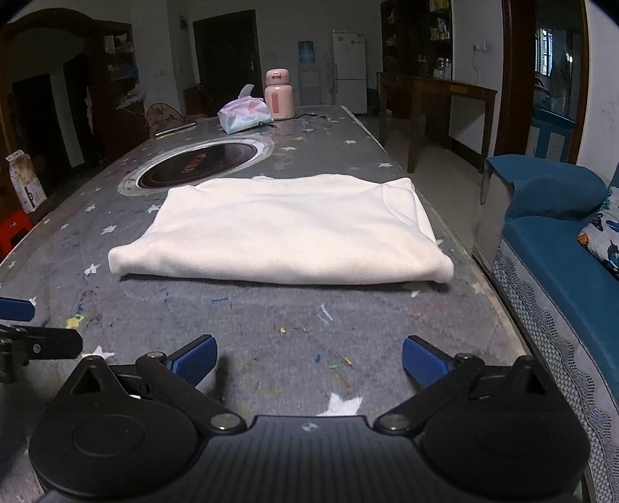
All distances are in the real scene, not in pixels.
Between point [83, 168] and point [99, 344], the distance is 5.17 m.
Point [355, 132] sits 0.56 m from the camera.
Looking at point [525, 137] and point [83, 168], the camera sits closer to point [525, 137].
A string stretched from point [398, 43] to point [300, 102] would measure 1.91 m.
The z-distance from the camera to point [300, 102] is 4.19 m.
